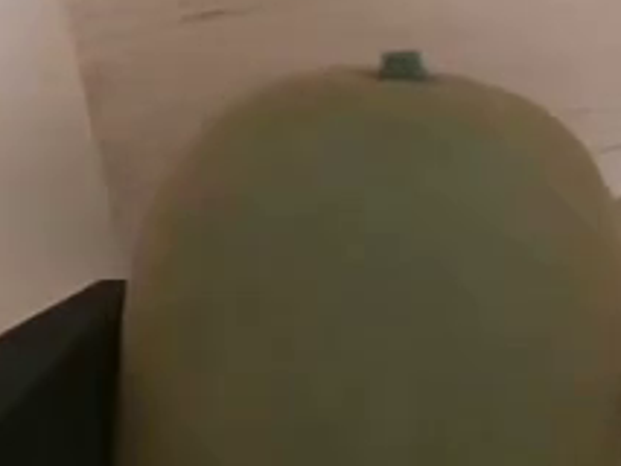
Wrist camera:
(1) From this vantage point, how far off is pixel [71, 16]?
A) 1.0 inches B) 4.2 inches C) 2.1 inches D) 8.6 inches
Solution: B)
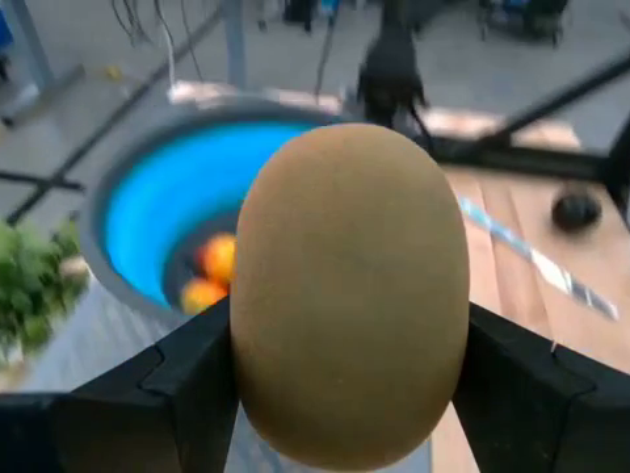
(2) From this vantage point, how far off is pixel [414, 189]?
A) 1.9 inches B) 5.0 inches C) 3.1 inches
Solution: C)
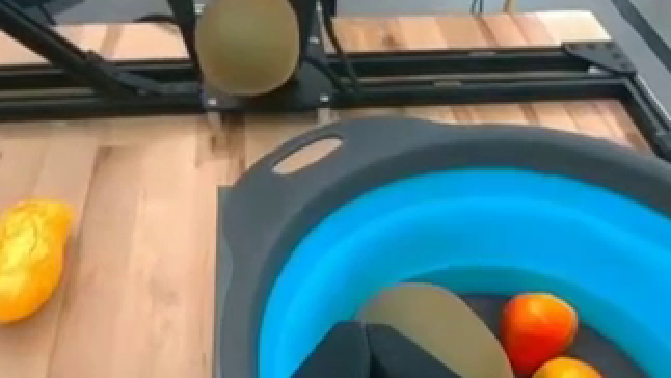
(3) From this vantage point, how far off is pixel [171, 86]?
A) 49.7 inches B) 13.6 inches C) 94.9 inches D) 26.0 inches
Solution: D)
